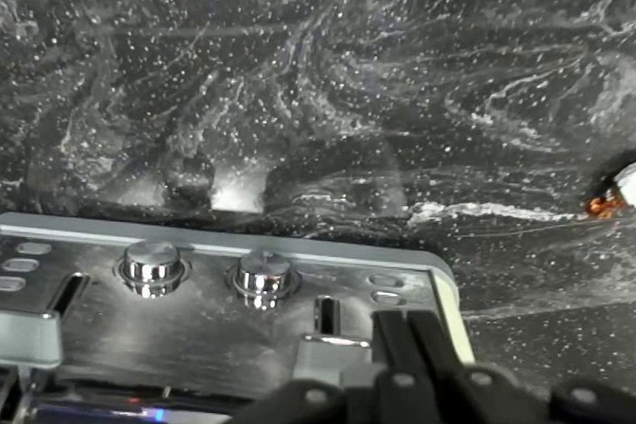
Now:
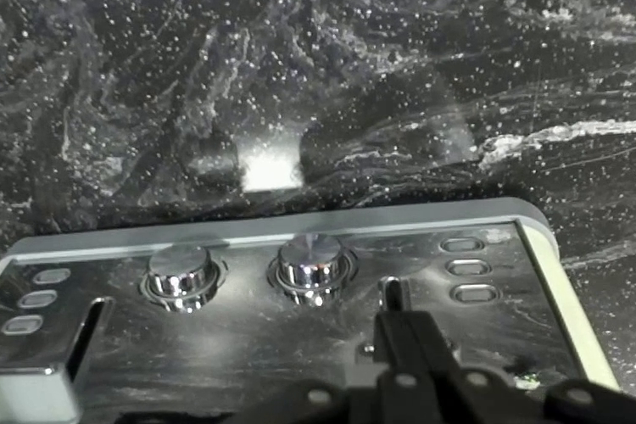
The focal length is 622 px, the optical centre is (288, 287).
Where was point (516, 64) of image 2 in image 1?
[447, 148]
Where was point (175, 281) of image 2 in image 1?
[148, 269]
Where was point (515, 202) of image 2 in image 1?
[431, 256]
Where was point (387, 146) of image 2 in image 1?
[338, 193]
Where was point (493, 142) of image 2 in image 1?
[421, 205]
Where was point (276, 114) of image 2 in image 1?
[253, 149]
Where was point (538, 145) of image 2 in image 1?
[455, 215]
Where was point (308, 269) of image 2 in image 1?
[261, 278]
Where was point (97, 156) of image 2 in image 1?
[92, 154]
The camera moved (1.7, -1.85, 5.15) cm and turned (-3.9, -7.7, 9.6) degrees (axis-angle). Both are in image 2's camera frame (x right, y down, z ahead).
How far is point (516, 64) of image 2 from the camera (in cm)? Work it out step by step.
In image 1: (447, 148)
Lens distortion: small
Corrected for the turn = (447, 148) rotated by (3.9, 7.7, -9.6) degrees = (512, 62)
Parallax in x = 512 - 516 = -4 px, too small to triangulate
Depth by eye ≈ 26.5 cm
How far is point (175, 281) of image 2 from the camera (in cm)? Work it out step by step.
In image 1: (148, 269)
Lens distortion: small
Corrected for the turn = (148, 269) rotated by (3.9, 7.7, -9.6) degrees = (229, 244)
Parallax in x = 229 - 175 = 54 px
Pixels from centre = 229 - 288 = -59 px
Depth = (focal length * move right - pixels from centre * move ahead) / parallax = (622 * 1.7 - (-59) * 5.15) / 54 = (1057.4 - (-303.85)) / 54 = 1361.25 / 54 = 25.2 cm
